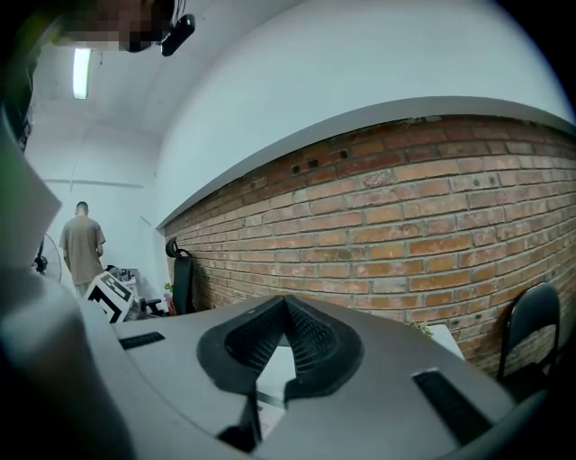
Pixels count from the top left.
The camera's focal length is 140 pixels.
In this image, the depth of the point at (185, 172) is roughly 80.6 cm.
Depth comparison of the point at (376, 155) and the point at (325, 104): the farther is the point at (376, 155).
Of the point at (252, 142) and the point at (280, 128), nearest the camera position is the point at (280, 128).
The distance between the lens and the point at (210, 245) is 90.5 cm.
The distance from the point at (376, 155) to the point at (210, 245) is 107.7 cm.
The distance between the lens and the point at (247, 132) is 47.6 cm.
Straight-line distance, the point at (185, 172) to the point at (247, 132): 66.0 cm.
